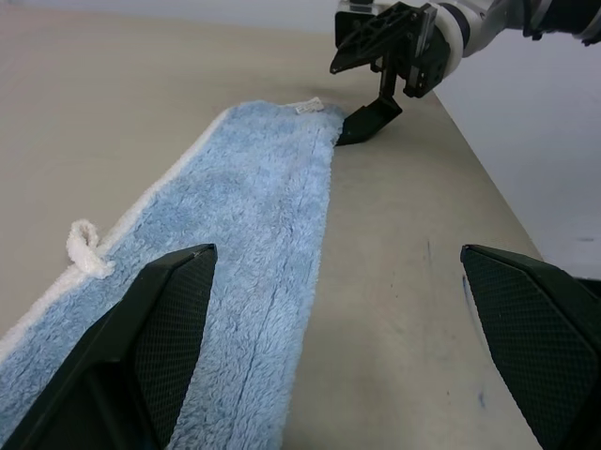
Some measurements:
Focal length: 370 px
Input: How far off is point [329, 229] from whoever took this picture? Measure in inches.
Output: Roughly 8.4 inches.
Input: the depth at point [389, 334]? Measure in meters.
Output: Its depth is about 0.166 meters.
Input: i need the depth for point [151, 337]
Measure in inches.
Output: About 2.5 inches from the camera.
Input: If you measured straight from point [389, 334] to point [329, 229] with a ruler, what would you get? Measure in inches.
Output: Roughly 2.8 inches in a straight line.
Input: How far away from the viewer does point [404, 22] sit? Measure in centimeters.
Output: Depth: 25.5 centimeters.
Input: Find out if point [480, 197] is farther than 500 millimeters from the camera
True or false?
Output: False
